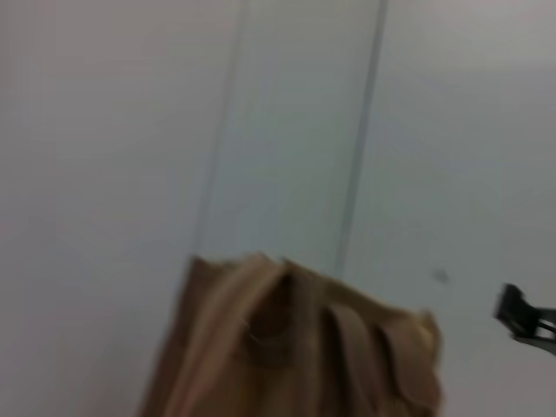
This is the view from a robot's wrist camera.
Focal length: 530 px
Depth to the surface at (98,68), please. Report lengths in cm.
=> 52.9
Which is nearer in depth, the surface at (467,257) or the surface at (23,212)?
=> surface at (23,212)
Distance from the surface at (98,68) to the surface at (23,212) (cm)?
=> 16.0
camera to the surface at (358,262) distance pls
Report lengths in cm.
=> 95.6
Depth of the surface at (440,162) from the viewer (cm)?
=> 91.0
